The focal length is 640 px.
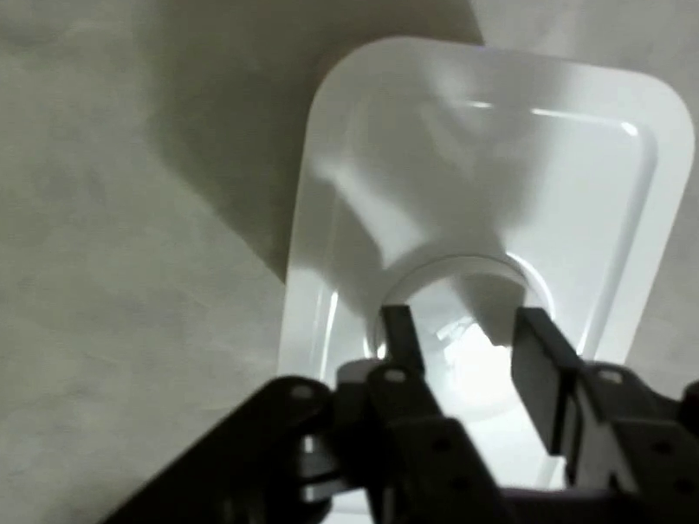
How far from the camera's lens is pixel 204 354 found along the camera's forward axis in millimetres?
374

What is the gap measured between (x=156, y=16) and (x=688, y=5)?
25.6 centimetres

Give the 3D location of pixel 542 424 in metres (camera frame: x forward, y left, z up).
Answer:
(0.147, -0.045, -0.038)

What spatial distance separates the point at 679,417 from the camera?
4.76 inches

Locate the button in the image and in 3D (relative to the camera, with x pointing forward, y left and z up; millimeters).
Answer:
[462,370], at (190, -34, -33)

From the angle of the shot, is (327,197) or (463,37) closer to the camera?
(327,197)

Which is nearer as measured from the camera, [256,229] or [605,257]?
[605,257]

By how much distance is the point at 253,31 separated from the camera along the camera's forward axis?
0.307 meters

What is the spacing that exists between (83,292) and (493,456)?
25.0 cm

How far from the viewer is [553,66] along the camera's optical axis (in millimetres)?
165

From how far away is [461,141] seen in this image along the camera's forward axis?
17.4cm

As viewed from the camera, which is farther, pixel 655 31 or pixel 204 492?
pixel 655 31

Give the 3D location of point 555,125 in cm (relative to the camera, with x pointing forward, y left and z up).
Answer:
(17.1, -5.5, 3.7)

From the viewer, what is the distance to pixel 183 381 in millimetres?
381

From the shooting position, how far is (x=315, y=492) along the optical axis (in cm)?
11.8

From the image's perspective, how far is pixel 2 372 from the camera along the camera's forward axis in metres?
0.372

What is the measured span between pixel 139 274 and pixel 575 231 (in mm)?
250
